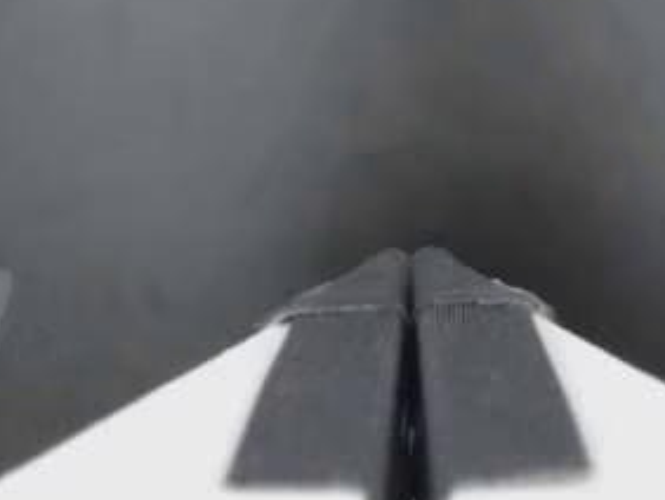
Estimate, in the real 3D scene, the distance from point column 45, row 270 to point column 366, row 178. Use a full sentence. A string stretched from point column 45, row 270 to point column 366, row 178 would measure 7.1 centimeters.
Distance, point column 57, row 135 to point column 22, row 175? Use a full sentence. Point column 57, row 135 and point column 22, row 175 sit about 1.3 centimeters from each other.
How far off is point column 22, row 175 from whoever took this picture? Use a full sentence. Point column 22, row 175 has a depth from the camera of 33.5 centimeters.
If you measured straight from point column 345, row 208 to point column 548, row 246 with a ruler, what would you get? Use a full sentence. The straight-line distance between point column 345, row 208 and point column 548, row 246 is 4.4 centimeters.
